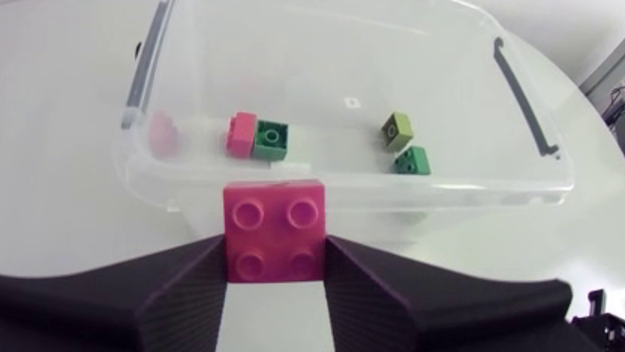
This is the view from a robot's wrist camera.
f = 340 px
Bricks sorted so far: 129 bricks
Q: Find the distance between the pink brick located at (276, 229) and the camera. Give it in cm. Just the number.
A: 10.5
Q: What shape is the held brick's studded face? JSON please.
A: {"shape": "square"}
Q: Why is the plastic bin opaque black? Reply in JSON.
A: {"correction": "The plastic bin is not opaque black; it is clear and see-through."}
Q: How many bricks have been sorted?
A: 129 bricks
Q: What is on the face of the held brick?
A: Four round studs
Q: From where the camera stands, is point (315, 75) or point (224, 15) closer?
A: point (224, 15)
